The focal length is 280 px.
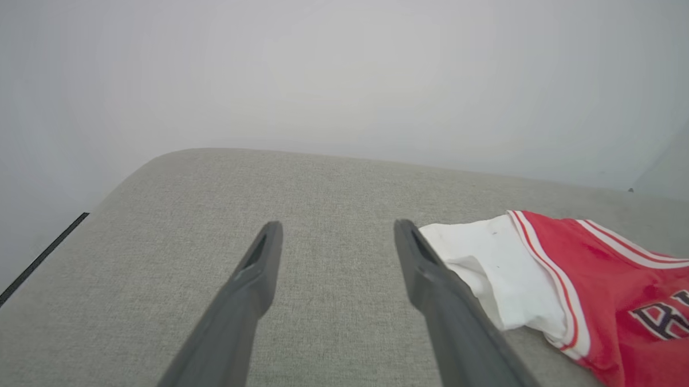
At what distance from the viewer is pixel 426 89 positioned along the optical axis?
50.3 centimetres

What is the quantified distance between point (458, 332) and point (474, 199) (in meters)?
0.314

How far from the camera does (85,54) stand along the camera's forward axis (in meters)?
0.452

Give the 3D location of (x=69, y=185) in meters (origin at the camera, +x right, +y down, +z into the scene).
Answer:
(-0.638, -0.017, 0.611)

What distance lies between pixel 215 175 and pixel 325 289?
22.2 centimetres

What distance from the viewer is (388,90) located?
502mm

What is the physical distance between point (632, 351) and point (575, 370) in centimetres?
3.9

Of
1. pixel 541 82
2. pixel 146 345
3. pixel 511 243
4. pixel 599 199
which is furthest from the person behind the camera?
pixel 541 82

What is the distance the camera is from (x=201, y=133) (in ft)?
1.787

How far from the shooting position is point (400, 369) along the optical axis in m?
0.191

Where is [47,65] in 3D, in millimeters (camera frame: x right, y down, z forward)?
(-535, -231, 459)

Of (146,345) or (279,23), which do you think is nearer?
(146,345)

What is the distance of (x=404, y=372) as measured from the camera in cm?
19.0

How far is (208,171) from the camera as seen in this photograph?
365 mm

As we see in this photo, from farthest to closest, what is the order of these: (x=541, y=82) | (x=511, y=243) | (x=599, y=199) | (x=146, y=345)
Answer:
(x=541, y=82) → (x=599, y=199) → (x=511, y=243) → (x=146, y=345)

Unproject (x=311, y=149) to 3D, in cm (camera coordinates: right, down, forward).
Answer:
(-6.7, -8.9, 56.3)

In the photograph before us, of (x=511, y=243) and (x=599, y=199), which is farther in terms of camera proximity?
(x=599, y=199)

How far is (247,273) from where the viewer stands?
7.9cm

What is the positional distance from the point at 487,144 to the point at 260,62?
46.3cm

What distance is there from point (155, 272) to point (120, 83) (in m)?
0.439

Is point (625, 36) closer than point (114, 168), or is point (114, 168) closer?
point (625, 36)

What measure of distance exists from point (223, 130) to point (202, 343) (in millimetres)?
545

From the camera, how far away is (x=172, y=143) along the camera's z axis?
55.7cm
